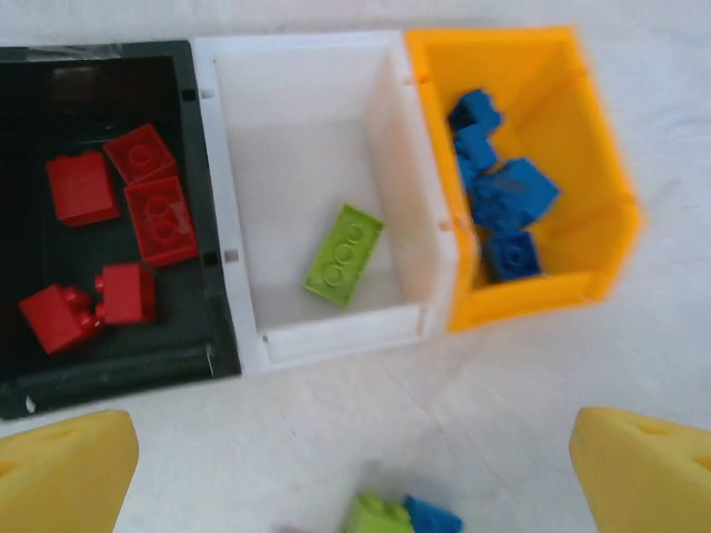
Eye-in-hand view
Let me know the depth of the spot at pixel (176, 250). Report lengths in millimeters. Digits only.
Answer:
258
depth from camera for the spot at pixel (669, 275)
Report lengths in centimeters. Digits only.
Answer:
34.4
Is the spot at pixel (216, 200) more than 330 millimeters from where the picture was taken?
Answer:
no
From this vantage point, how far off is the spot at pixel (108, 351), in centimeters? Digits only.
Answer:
25.8
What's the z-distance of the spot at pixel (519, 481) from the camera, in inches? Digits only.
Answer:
11.3
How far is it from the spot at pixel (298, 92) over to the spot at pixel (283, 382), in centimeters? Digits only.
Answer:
18.6
